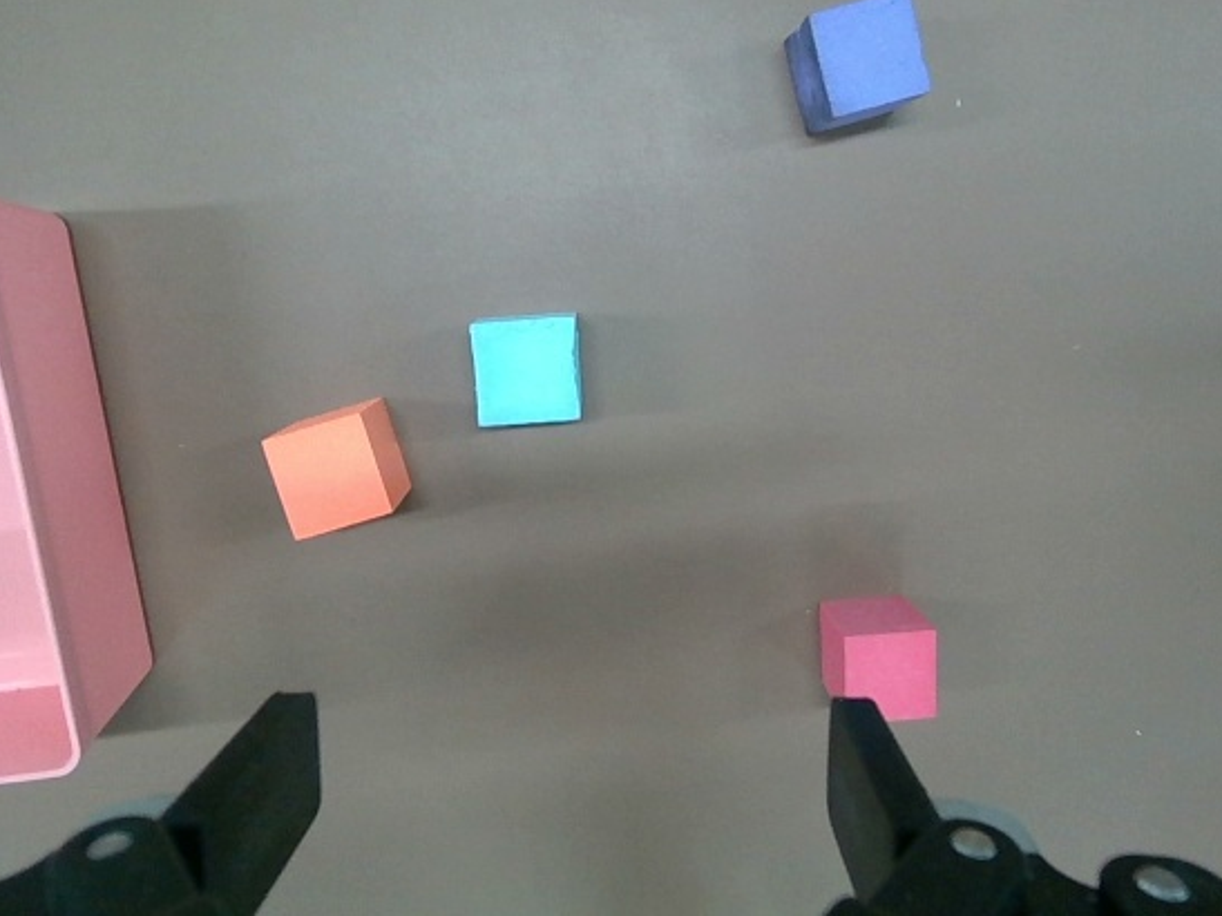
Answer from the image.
Input: how wide would u say the block near column 336, row 463 is
Measure in mm. Roughly is fine. Return JSON.
Output: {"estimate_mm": 76}
Input: At what distance from the camera does the pink bin appear? Measure in mm. Roughly is fine. Return JSON.
Output: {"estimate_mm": 474}
